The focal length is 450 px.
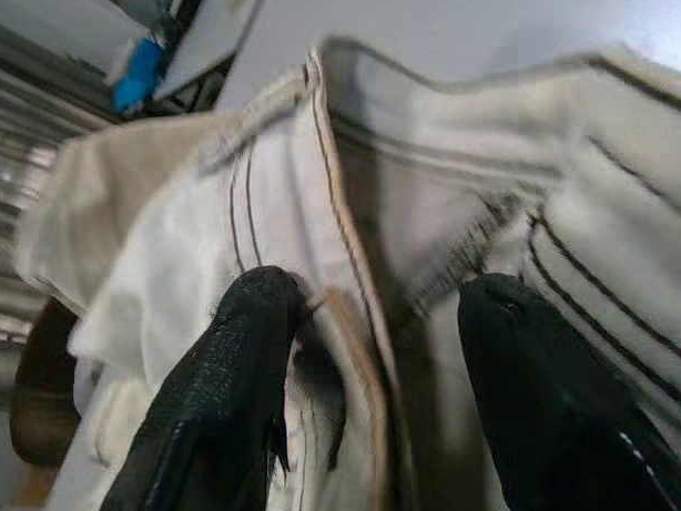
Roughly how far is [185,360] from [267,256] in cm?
5.1

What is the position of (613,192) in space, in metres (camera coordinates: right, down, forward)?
(0.052, -0.012, 0.083)

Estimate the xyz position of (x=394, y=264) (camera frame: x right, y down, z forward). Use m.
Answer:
(0.013, 0.002, 0.110)

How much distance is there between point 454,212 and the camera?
0.362ft

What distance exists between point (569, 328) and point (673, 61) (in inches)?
2.71

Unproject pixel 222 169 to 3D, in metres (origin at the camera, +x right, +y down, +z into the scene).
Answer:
(-0.040, -0.030, 0.153)

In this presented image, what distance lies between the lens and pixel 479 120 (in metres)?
0.114

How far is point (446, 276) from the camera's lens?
10.5cm

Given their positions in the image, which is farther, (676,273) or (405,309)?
(405,309)

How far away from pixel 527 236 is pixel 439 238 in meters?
0.020

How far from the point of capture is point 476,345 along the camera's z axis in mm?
83

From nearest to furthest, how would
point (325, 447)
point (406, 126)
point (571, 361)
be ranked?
point (571, 361) → point (325, 447) → point (406, 126)

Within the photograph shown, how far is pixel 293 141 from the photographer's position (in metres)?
0.127

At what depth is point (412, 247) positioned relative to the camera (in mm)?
111

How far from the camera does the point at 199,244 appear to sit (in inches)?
5.77

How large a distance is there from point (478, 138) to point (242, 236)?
70 mm

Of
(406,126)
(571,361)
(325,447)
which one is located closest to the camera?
(571,361)

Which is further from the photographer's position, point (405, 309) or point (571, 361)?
point (405, 309)

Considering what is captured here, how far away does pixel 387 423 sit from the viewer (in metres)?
0.084

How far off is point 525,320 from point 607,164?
3.7cm

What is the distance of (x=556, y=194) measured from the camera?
0.095 metres

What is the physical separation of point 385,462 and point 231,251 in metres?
0.076
